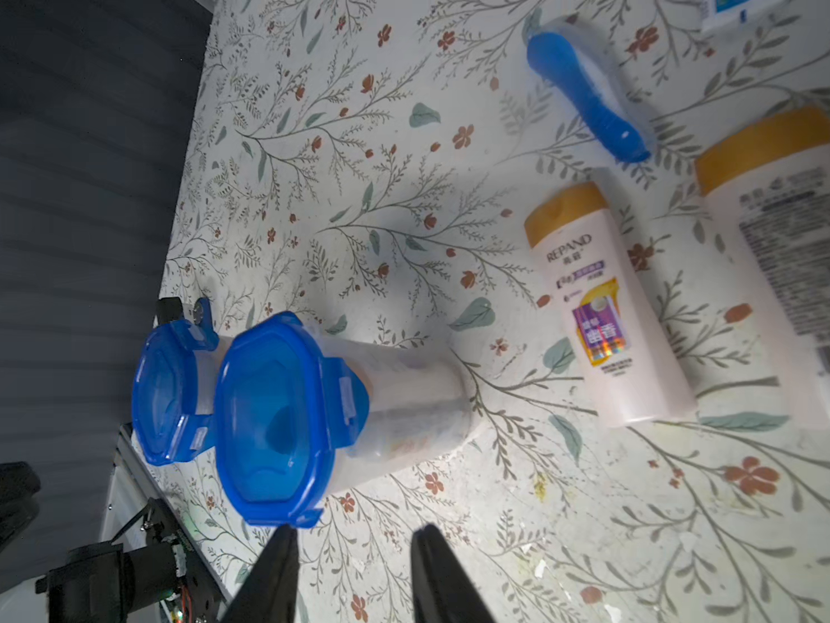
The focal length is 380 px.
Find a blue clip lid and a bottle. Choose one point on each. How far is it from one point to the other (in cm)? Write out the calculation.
Blue clip lid: pixel (292, 399), depth ≈ 15.8 cm
Bottle: pixel (636, 382), depth ≈ 18.3 cm
Offset across the image ≈ 16.3 cm
Depth offset = 18.3 - 15.8 = 2.5 cm
Straight-line distance = √(offset across the image² + depth offset²) = √(16.3² + 2.5²) = 16.5 cm
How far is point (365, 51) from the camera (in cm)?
36.4
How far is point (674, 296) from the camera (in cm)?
19.6
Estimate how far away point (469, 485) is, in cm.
25.9
